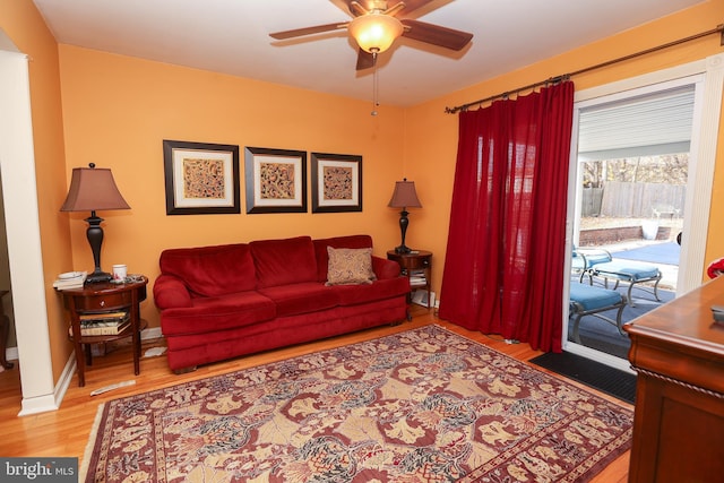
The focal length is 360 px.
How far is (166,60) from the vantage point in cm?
321

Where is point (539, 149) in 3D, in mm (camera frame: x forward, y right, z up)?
(3111, 1550, 802)

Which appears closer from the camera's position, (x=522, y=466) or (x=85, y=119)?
(x=522, y=466)

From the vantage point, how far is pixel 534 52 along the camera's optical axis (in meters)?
3.02

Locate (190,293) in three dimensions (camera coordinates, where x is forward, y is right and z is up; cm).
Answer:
(321, -155, -47)

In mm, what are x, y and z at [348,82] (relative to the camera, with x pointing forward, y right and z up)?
(3738, -137, 1677)

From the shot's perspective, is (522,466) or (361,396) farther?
(361,396)

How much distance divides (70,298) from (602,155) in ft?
20.0

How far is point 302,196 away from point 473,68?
2.18 meters

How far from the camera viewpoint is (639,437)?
0.98 metres

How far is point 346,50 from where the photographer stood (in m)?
2.96

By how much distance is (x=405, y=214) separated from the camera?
14.2 ft

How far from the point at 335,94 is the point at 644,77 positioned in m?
2.90

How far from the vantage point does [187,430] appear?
2041 mm

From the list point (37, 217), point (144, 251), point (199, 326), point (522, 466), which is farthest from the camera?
point (144, 251)

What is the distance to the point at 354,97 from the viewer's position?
4305 mm

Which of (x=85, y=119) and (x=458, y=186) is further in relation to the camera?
(x=458, y=186)

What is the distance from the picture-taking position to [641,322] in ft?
3.30

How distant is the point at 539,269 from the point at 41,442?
3.62 meters

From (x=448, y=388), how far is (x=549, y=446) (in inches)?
28.1

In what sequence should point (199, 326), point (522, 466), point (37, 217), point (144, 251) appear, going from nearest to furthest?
point (522, 466)
point (37, 217)
point (199, 326)
point (144, 251)

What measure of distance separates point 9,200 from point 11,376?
147 cm

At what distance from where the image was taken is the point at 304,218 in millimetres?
4125
